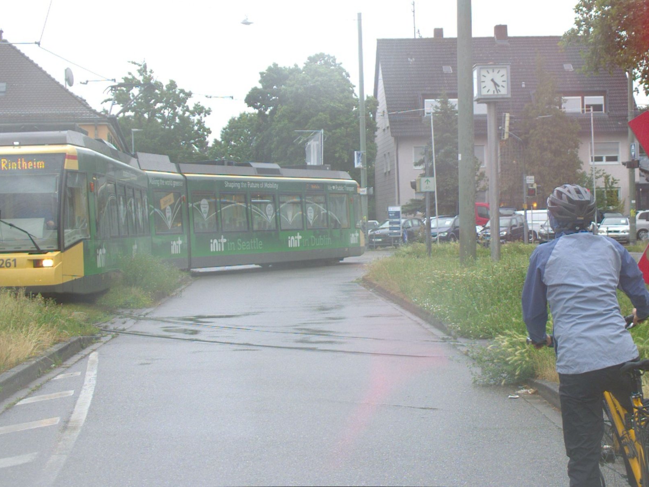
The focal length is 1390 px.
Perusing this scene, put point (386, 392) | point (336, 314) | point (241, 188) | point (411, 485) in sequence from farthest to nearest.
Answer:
point (241, 188) → point (336, 314) → point (386, 392) → point (411, 485)

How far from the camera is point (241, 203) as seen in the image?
42.0 metres

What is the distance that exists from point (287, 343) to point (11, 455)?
27.2ft

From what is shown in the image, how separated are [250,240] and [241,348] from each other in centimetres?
2604

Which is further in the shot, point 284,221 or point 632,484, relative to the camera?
point 284,221

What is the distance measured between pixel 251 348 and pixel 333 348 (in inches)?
38.9

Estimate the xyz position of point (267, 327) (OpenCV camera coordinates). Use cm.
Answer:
(-81, 118, 1969)

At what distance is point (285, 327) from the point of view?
1968 cm

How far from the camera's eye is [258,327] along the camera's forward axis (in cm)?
1973

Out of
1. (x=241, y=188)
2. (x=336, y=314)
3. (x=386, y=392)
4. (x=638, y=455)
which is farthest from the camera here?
(x=241, y=188)

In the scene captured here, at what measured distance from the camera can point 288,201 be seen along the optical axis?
4452 centimetres

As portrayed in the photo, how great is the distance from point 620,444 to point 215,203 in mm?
34529

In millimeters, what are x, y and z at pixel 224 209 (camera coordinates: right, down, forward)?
(-2973, -1012, 41321)

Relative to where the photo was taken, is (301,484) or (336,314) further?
(336,314)

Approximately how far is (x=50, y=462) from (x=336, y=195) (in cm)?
3893

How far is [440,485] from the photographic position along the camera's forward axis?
7969 mm

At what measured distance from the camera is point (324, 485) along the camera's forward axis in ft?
26.2

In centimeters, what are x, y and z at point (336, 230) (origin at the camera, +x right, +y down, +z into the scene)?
(43, -44, 4744)

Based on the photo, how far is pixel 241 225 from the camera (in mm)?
42012

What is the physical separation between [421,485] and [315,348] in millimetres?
8050

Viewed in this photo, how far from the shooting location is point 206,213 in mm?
40381

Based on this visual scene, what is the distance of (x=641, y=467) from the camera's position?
5.75 meters
